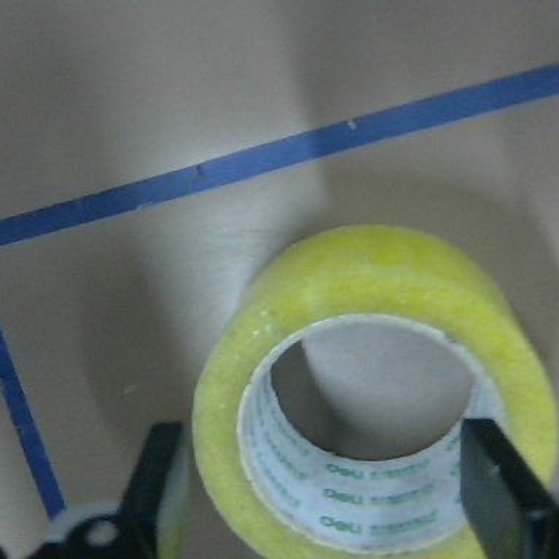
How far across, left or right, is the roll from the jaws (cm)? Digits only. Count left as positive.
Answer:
0.4
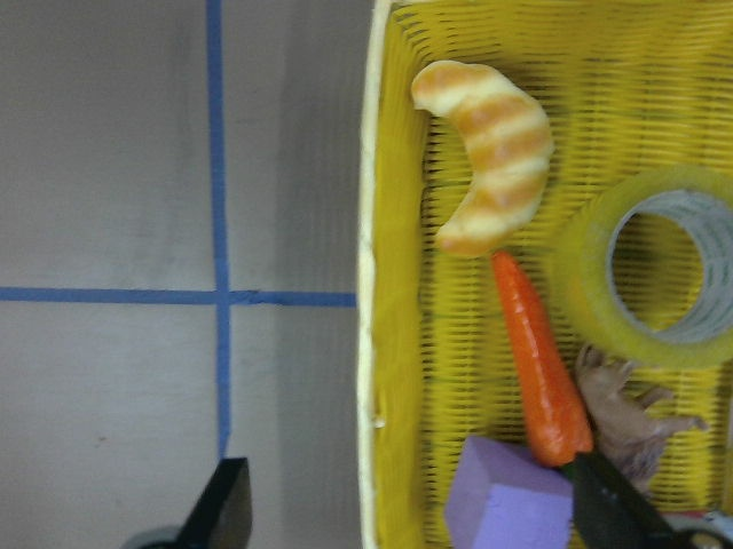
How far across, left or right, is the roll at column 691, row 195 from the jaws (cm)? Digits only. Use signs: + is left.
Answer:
-16.5
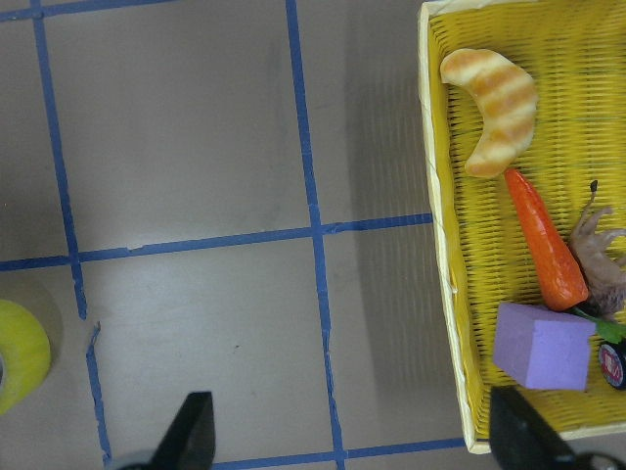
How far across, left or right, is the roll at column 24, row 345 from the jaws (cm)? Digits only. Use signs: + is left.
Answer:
29.0
